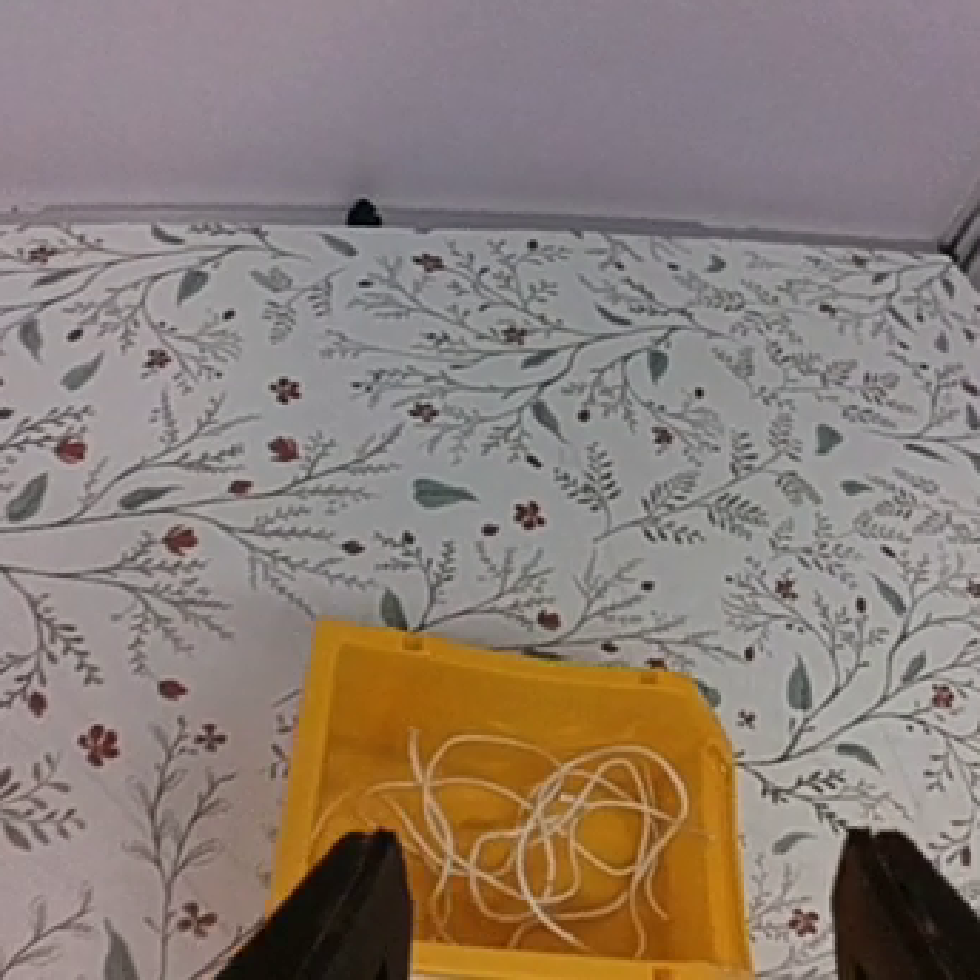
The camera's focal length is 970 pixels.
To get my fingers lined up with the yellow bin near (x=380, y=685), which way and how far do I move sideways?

Left 3.4 inches.

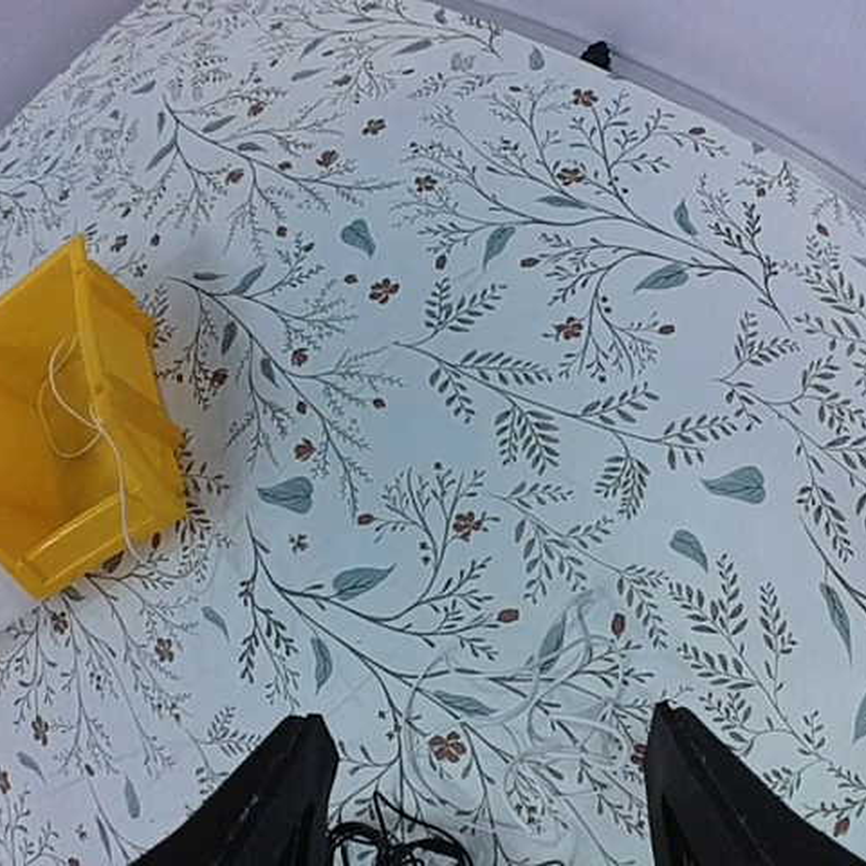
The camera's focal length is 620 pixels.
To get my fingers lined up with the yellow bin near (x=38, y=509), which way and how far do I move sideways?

Left 10.5 inches.

